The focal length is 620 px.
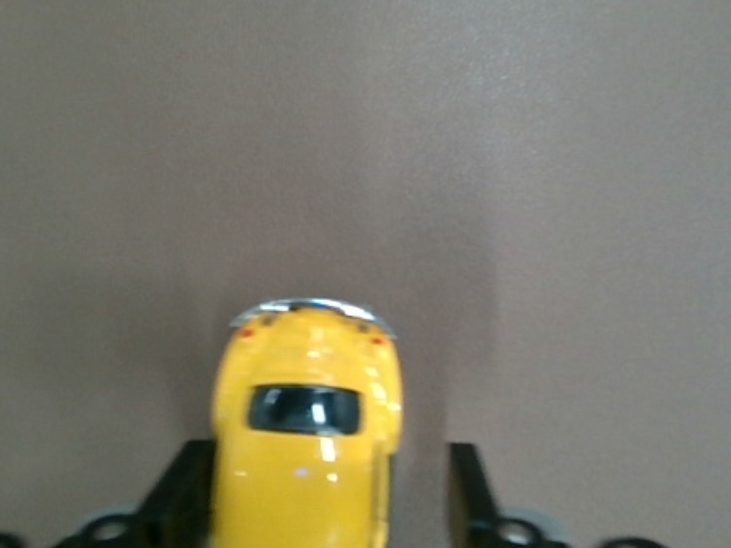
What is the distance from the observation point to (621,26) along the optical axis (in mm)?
171

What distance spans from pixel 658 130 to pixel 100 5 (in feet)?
0.520

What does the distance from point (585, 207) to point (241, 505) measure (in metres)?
0.118

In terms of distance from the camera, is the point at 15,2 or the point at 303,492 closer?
the point at 303,492

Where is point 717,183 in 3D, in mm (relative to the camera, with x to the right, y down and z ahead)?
(101, -26, 174)

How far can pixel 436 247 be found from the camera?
171 mm

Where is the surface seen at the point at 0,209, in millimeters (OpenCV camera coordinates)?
(-97, -17, 165)

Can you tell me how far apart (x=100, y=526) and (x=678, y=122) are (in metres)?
0.174

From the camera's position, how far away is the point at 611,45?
17.1cm

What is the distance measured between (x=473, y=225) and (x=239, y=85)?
7.5cm

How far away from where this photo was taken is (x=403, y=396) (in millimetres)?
172

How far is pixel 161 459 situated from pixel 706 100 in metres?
0.182

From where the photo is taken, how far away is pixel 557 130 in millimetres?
171

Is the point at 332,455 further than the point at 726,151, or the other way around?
the point at 726,151

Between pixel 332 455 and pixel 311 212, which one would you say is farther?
pixel 311 212

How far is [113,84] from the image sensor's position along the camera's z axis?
0.543ft

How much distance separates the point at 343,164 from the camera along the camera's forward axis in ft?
0.555

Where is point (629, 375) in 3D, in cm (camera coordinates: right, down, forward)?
(7.5, 2.9, 17.5)

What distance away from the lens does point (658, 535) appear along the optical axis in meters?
0.177

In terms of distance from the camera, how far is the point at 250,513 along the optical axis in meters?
0.130

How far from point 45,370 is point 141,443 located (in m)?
0.032
